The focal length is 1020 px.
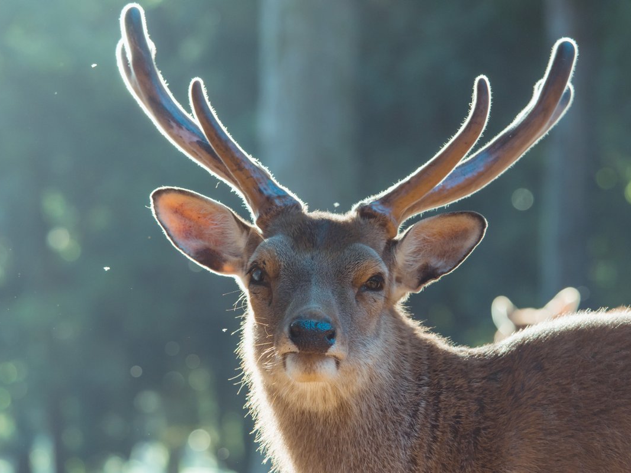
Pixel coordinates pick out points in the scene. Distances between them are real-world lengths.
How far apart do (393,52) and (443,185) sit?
20.5 m

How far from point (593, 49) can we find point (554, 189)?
2.79 meters

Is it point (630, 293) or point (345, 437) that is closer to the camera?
point (345, 437)

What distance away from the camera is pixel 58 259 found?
30.6m

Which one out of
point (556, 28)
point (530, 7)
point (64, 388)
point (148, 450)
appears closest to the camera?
point (556, 28)

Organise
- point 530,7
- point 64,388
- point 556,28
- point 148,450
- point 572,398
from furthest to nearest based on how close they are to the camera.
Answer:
point 148,450 > point 64,388 > point 530,7 > point 556,28 > point 572,398

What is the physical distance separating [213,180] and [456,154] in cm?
2111

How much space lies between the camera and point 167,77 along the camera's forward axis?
2686 cm

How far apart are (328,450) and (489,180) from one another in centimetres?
160

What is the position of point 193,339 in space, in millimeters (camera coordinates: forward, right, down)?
(29948, -3575, 2996)

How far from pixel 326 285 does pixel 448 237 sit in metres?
0.81

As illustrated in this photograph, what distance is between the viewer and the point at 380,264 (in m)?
4.78

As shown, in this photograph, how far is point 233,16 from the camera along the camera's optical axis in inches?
1054

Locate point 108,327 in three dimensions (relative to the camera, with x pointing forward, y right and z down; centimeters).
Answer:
(2935, -592, 261)

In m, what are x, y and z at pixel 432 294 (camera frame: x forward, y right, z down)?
(26.42, 3.02, 1.50)

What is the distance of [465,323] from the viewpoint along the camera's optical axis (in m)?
26.2

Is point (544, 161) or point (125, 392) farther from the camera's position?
point (125, 392)

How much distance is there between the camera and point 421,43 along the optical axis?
80.6 ft

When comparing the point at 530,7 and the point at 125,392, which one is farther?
the point at 125,392

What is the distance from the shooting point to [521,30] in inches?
929

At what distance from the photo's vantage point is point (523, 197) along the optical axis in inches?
1016

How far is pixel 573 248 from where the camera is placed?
19.6 metres

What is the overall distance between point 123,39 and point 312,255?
1813mm
